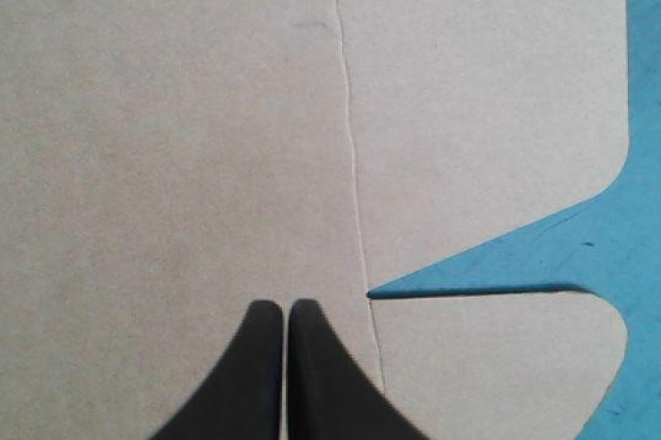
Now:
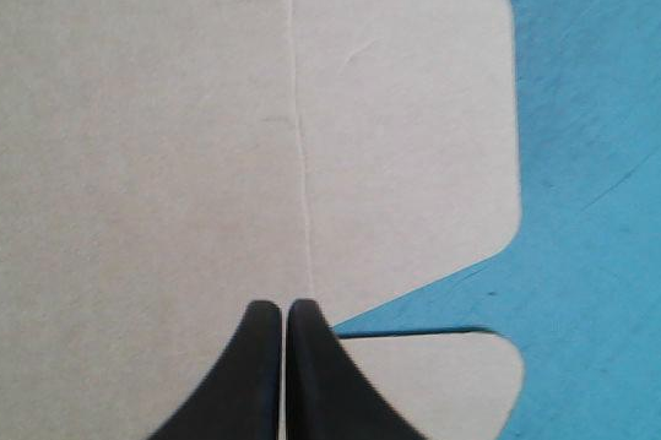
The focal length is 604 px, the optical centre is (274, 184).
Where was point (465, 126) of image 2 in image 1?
[564, 28]
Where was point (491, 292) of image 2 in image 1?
[585, 242]
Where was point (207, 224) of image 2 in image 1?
[227, 160]
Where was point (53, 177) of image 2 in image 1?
[33, 100]
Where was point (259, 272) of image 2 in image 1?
[291, 218]
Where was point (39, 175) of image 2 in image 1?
[16, 99]
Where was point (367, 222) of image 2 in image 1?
[429, 155]
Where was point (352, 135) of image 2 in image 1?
[412, 42]
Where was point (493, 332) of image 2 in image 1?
[589, 292]
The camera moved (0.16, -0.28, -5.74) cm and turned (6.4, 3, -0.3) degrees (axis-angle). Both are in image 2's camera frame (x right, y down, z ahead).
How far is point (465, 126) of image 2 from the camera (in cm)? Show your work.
Match in image 1: (564, 28)
Lens distortion: small
Without the rotation = (564, 28) rotated by (-6.4, -3, 0.3) degrees = (521, 102)
Parallax in x = 521 − 465 = 56 px
Pixels from centre = 521 − 274 = 247 px
Depth = (focal length × move right − pixels from centre × move ahead) ÷ parallax = (604 × 0.16 − 247 × (-5.74)) ÷ 56 = (96.64 − (-1417.78)) ÷ 56 = 1514.42 ÷ 56 = 27.0 cm
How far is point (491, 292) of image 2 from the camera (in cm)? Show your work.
Match in image 1: (585, 242)
Lens distortion: small
Without the rotation = (585, 242) rotated by (-6.4, -3, 0.3) degrees = (550, 310)
Parallax in x = 550 − 491 = 59 px
Pixels from centre = 550 − 274 = 276 px
Depth = (focal length × move right − pixels from centre × move ahead) ÷ parallax = (604 × 0.16 − 276 × (-5.74)) ÷ 59 = (96.64 − (-1584.24)) ÷ 59 = 1680.88 ÷ 59 = 28.5 cm
